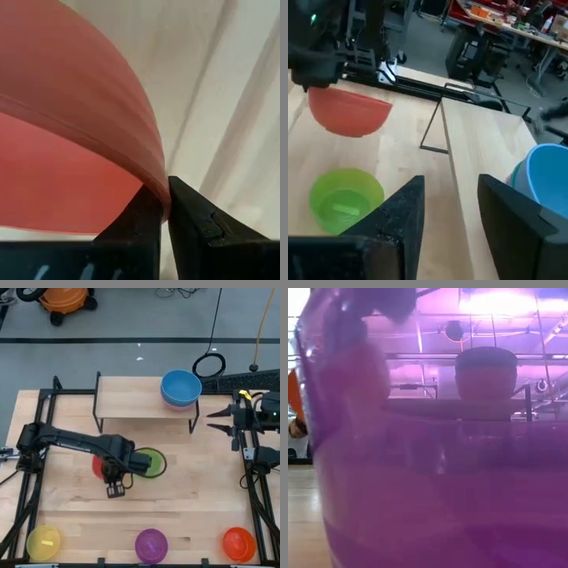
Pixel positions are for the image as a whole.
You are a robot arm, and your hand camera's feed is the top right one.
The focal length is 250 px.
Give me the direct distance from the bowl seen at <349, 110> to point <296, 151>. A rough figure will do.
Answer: Close to 18 cm.
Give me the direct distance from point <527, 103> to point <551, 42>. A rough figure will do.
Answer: Close to 75 cm.
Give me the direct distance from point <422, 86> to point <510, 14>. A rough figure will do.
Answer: Close to 288 cm.
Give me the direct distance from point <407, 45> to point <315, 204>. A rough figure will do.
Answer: Close to 324 cm.
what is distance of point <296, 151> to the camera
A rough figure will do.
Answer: Around 49 cm.
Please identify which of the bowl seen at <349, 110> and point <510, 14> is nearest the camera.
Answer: The closer one is the bowl seen at <349, 110>.
